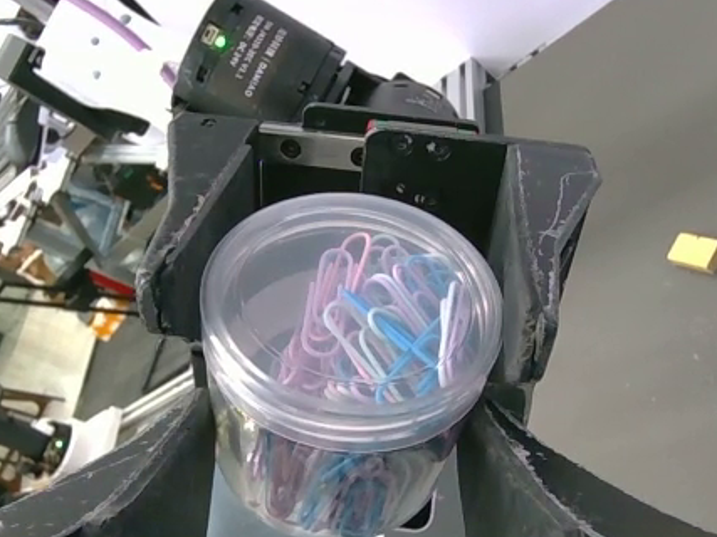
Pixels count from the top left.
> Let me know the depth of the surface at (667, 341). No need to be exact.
roughly 468 millimetres
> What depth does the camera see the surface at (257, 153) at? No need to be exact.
roughly 183 millimetres
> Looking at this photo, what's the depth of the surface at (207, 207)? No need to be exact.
roughly 131 millimetres
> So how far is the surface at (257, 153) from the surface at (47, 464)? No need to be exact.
roughly 1013 millimetres
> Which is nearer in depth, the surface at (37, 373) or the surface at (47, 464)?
the surface at (47, 464)
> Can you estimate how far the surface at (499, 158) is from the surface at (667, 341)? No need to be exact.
roughly 354 millimetres
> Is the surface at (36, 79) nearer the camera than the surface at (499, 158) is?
nope
